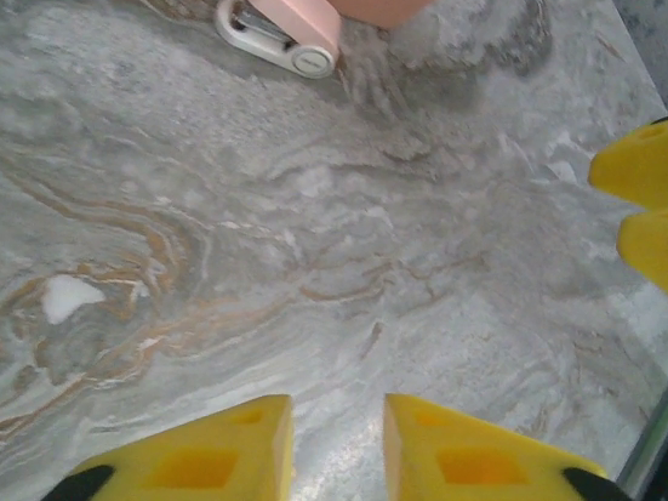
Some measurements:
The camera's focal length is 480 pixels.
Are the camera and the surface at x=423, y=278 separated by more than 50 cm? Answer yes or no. no
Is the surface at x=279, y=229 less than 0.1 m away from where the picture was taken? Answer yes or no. no
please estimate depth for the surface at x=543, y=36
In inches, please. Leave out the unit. 16.3
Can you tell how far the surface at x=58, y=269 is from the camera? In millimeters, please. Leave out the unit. 192
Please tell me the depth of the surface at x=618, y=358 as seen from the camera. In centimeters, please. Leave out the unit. 37.2
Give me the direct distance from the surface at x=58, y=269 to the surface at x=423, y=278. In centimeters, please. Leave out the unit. 19.3
